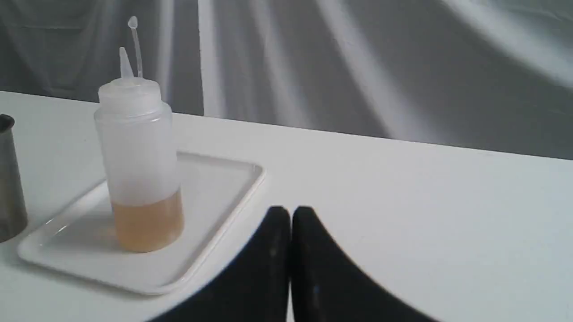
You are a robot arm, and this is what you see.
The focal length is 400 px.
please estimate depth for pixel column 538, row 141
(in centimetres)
approx. 111.1 centimetres
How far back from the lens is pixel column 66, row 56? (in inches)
approx. 53.2 inches
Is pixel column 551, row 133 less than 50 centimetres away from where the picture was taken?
no
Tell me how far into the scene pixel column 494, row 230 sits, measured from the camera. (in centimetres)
approx. 47.9 centimetres
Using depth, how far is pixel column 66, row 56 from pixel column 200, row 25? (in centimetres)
approx. 49.8 centimetres
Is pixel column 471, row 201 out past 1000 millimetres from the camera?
no
